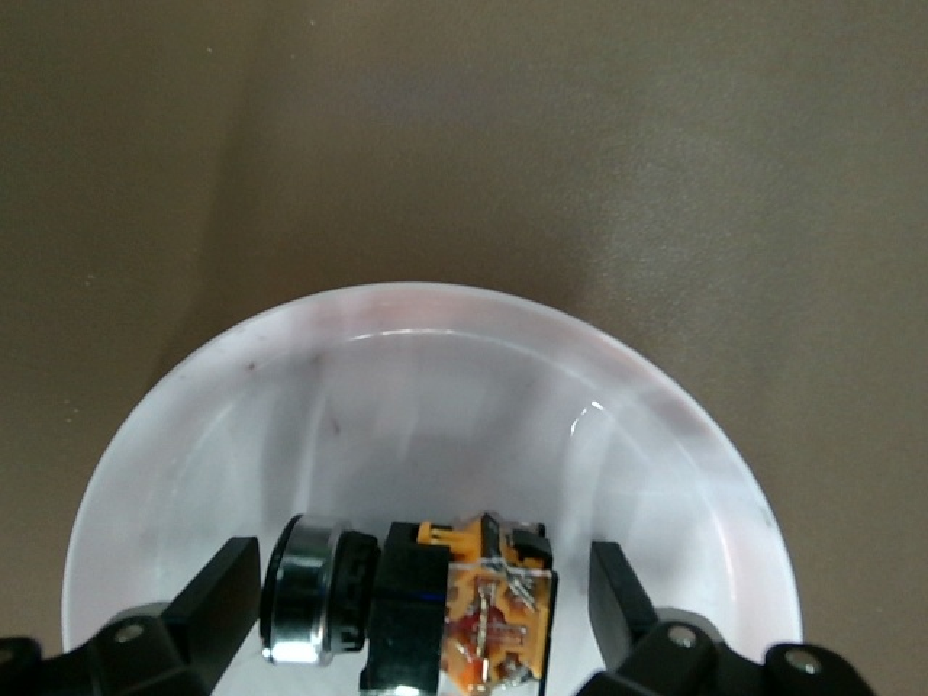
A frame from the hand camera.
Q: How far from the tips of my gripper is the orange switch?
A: Around 38 mm
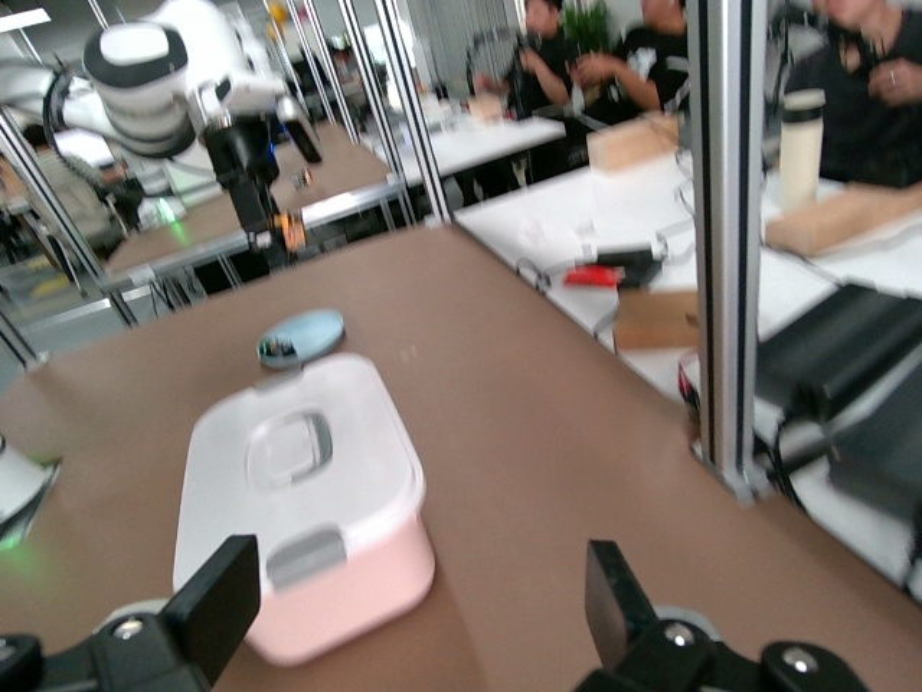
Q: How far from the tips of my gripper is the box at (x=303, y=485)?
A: Around 413 mm
